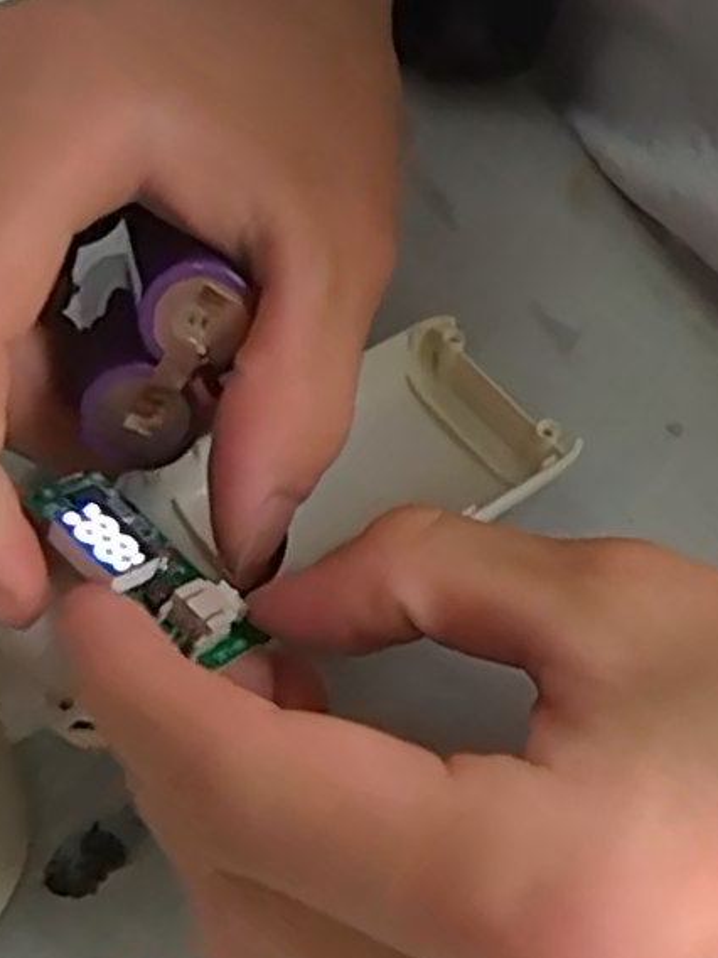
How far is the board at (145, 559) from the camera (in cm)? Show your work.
Opposite edges: (45, 483), (243, 656)
Physical size ~ 3.6 cm
Size in the image = sqrt((243 - 45)**2 + (656 - 483)**2) = 263 px
Focal length ~ 1010 px
Distance from the camera = focal length * physical size / size in the image = 1010 * 3.6 / 263 = 13.8 cm
